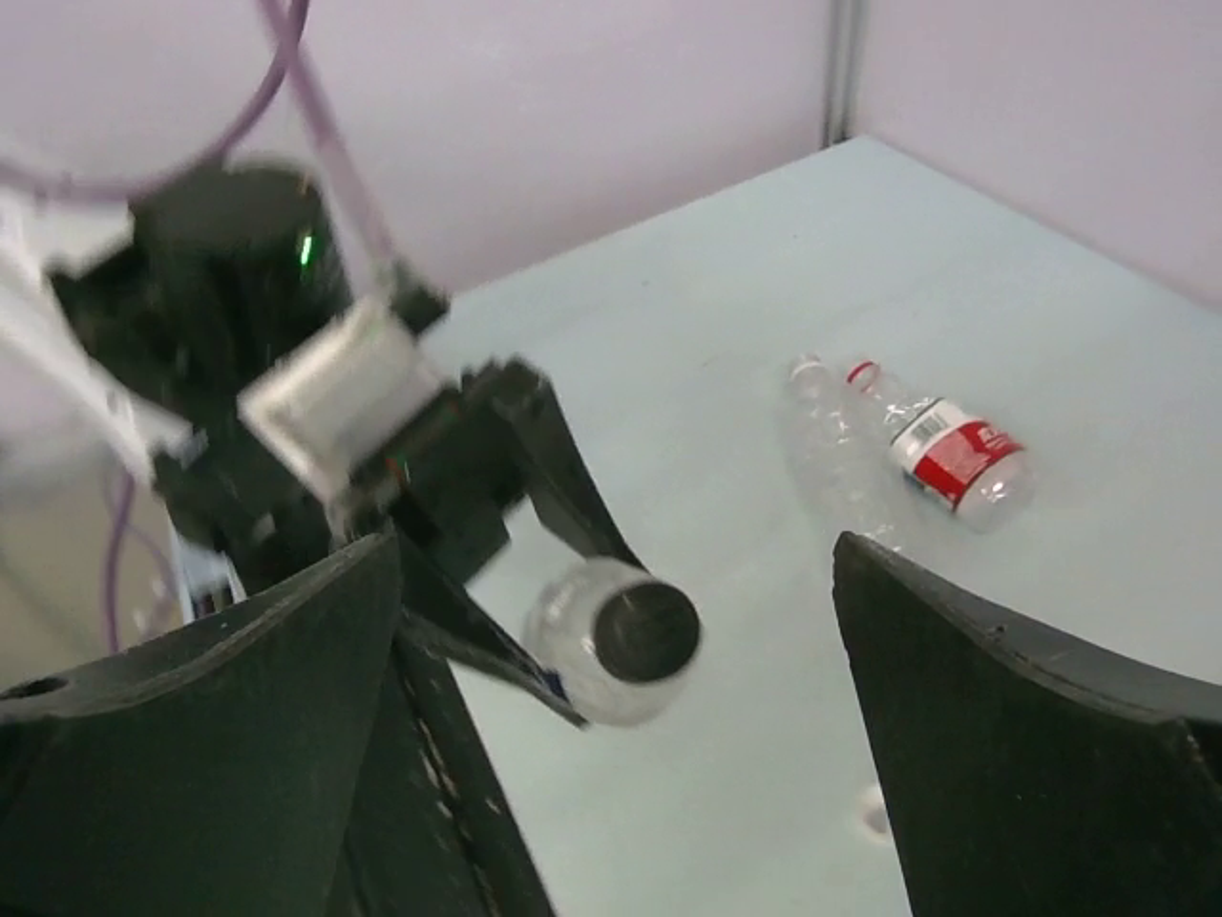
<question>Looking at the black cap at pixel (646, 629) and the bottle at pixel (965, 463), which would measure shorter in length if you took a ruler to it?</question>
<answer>black cap</answer>
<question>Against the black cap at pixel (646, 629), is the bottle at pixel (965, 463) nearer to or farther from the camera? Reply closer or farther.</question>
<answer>farther</answer>
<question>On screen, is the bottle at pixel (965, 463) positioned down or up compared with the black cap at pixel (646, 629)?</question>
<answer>up</answer>
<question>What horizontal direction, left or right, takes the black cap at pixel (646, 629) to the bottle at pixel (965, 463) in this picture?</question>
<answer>right</answer>
